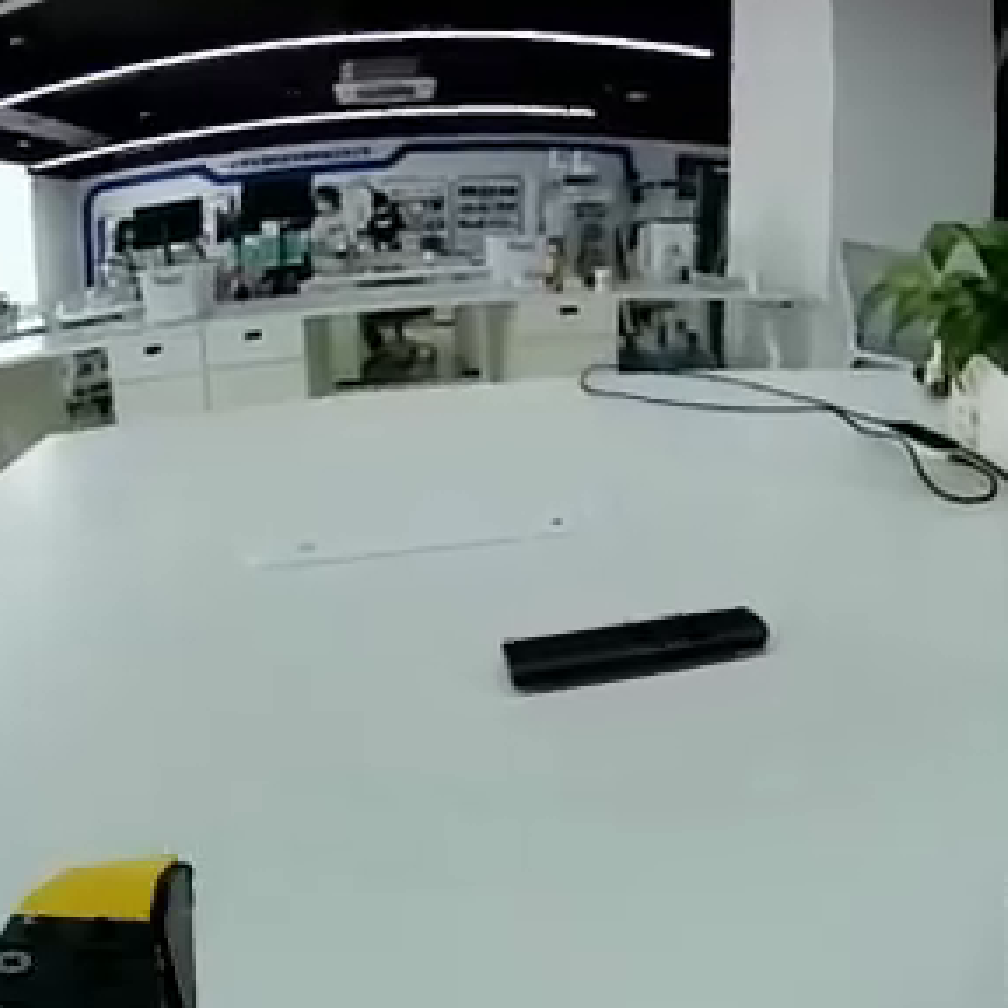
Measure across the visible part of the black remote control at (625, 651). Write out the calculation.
True span ≈ 15.1 cm
Edges: (509, 670), (768, 628)
Span in the image = √((768 − 509)² + (670 − 628)²) = 262 px
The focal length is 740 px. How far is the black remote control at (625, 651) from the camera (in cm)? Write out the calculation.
Distance = focal length × true span / span in the image = 740 × 15.1 / 262 = 42.6 cm
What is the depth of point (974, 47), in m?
2.83
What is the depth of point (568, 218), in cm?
335.3
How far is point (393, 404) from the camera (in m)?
0.98
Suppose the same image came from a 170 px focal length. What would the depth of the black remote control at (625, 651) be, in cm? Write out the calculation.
Distance = focal length × true span / span in the image = 170 × 15.1 / 262 = 9.8 cm
